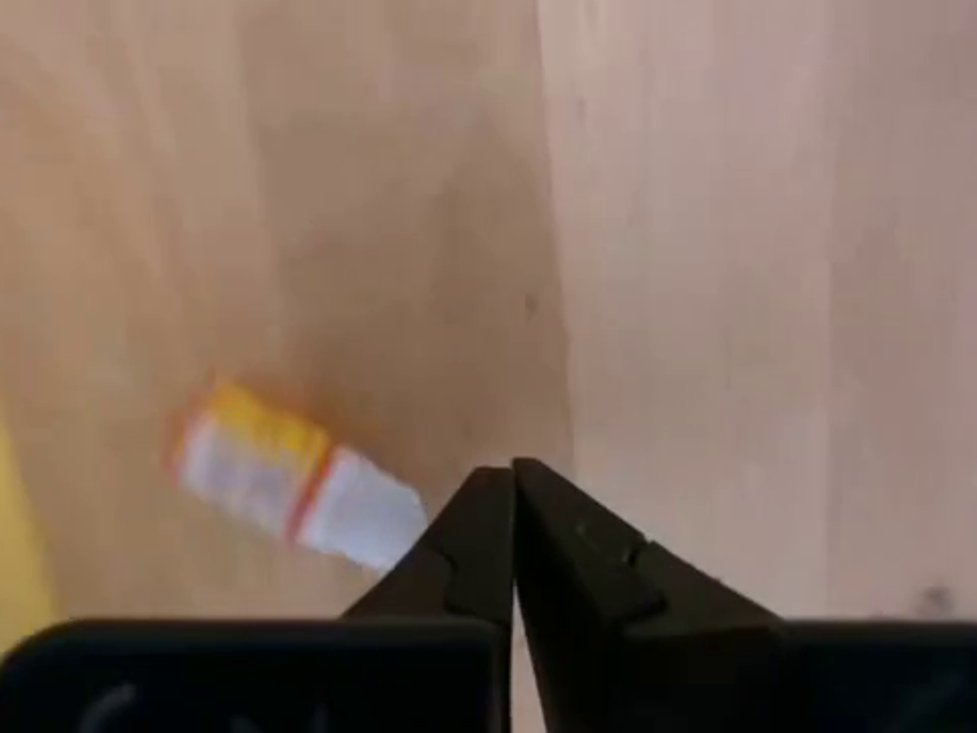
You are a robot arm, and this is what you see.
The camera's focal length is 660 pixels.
Query: how far is the tiny white-capped bottle at (255, 459) away from the gripper tips
Result: 4.3 cm
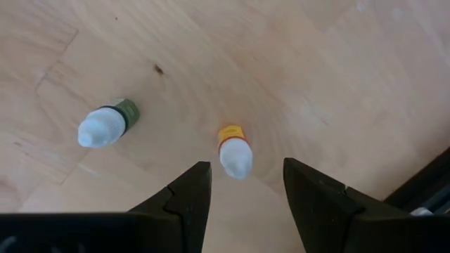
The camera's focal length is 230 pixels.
Query: how far is the bottle at (107, 123) away from the gripper tips
Result: 7.0 cm
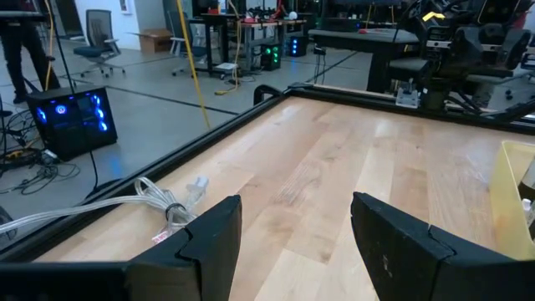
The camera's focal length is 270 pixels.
Query: how far is the yellow tray at (515, 246) away from the gripper tips
Result: 26.7 cm
